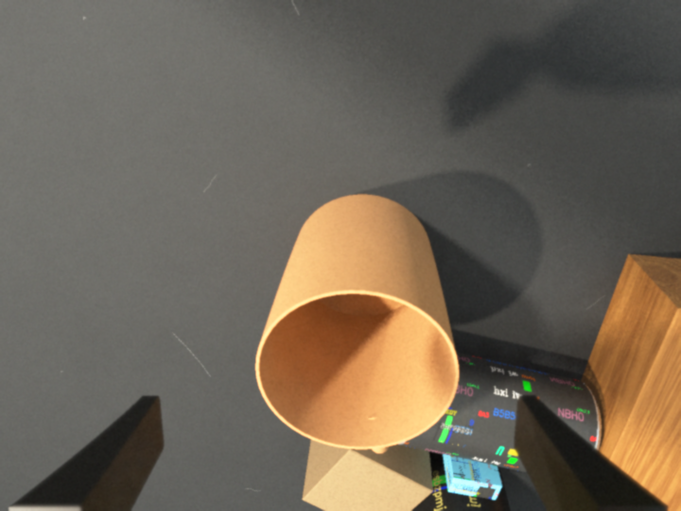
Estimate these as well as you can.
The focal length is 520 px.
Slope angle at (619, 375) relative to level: 90 degrees
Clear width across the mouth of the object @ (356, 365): 4 inches
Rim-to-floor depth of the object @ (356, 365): 4 inches
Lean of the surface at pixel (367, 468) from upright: 90 degrees
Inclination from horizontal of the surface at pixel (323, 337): 89 degrees
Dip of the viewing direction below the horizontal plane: 62 degrees
